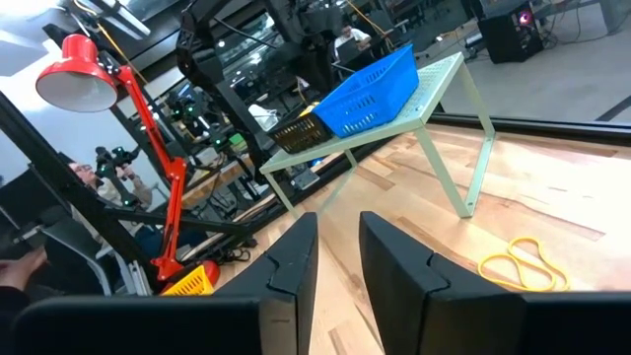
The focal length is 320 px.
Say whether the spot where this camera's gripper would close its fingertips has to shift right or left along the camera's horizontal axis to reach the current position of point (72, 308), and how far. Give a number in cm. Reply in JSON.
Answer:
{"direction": "left", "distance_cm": 3.6}

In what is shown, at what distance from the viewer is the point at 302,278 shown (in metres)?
0.064

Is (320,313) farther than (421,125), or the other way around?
(320,313)

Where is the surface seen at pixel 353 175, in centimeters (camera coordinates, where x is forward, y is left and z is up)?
(73.9, -8.5, 0.5)

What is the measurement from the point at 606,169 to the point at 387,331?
0.420 metres

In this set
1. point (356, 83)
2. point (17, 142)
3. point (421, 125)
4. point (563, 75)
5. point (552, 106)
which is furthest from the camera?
point (563, 75)

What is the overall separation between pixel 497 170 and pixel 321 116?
26.7 cm

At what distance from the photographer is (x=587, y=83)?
2.258 meters

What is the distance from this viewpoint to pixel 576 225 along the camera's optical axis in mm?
323

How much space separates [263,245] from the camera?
0.684 metres

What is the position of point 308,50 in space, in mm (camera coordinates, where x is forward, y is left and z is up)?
(552, 14, 217)

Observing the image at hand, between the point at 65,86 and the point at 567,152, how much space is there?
80.3 cm

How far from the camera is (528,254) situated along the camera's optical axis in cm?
32.4

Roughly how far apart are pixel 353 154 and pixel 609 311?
76.3cm

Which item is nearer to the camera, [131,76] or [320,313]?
[320,313]

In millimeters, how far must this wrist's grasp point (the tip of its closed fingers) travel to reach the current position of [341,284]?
359

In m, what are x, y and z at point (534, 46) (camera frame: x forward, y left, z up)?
(3.113, -2.140, 1.275)

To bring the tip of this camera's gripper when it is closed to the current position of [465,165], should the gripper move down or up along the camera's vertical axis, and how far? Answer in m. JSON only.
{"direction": "up", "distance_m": 0.038}

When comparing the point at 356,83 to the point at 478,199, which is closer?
the point at 478,199

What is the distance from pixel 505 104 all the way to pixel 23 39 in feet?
13.957

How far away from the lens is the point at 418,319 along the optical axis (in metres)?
0.064

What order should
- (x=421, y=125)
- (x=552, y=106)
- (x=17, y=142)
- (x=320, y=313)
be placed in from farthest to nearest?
(x=552, y=106), (x=17, y=142), (x=320, y=313), (x=421, y=125)

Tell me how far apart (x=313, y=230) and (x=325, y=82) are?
52.4cm

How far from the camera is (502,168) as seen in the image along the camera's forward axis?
462 mm

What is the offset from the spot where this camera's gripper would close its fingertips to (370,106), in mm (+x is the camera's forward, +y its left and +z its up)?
(296, -57, 107)

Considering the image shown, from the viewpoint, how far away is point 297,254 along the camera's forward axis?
0.243 ft

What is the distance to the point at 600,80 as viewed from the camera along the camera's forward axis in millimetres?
2202
